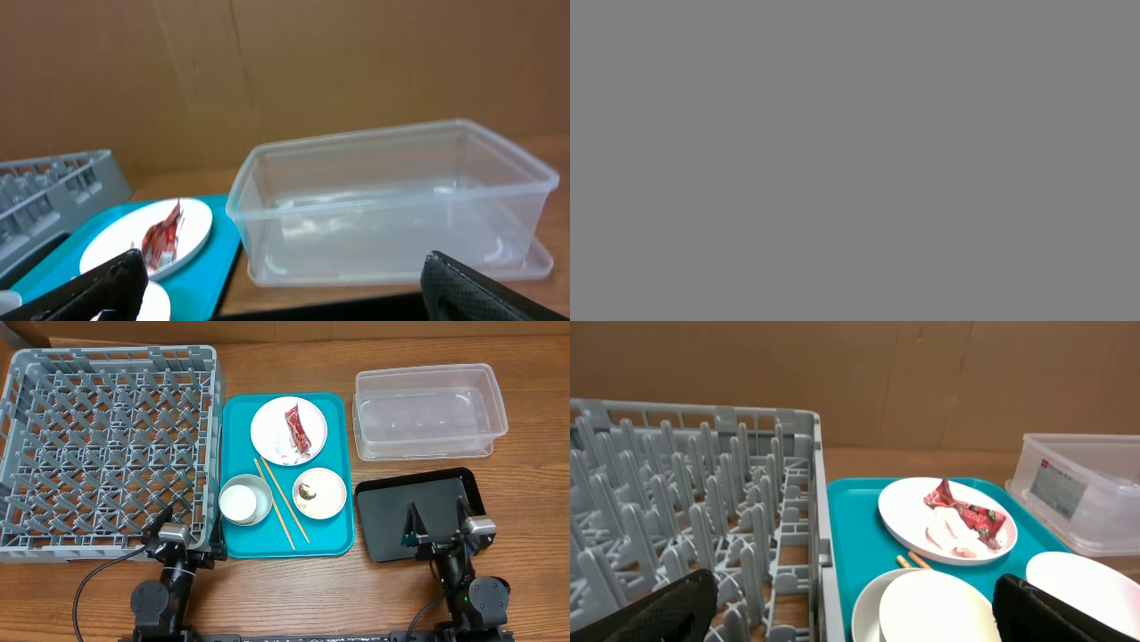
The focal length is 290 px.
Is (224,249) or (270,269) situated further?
(224,249)

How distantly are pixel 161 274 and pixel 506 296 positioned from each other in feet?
1.228

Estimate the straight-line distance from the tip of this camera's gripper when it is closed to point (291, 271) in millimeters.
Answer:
252

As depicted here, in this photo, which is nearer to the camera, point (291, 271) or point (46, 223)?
point (291, 271)

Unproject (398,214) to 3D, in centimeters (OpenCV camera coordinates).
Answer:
(10.9, 5.3, 27.2)

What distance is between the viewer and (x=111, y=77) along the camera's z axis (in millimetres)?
617

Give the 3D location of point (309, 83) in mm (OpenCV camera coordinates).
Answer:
(53, -149, 568)

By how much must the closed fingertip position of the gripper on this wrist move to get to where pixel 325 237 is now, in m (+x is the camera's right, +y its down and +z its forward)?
(0.044, 0.046, 0.204)

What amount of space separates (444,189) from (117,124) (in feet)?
2.229

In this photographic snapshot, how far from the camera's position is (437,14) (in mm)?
491

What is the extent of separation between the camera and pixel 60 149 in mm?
723

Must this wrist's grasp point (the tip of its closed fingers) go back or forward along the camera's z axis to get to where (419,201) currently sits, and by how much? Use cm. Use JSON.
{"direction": "forward", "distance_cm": 16.4}

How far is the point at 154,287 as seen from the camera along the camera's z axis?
294 mm

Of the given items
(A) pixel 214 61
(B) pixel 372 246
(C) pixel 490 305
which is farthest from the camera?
(A) pixel 214 61

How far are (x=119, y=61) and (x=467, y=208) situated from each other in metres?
0.658

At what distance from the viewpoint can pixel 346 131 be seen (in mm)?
602

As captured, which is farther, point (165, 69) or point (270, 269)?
point (165, 69)

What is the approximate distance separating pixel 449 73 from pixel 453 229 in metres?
0.363

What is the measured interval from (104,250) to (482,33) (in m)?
0.704

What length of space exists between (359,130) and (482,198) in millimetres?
360

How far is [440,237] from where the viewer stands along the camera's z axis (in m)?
0.288

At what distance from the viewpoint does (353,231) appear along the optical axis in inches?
11.38

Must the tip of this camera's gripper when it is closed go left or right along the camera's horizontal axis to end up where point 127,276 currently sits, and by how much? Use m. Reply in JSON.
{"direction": "left", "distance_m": 0.046}

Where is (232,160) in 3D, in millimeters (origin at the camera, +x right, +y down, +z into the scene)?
(-114, 2, 665)

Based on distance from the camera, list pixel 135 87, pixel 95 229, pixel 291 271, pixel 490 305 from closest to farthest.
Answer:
pixel 490 305 → pixel 291 271 → pixel 95 229 → pixel 135 87

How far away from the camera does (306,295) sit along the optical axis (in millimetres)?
310

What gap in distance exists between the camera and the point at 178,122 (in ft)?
2.104
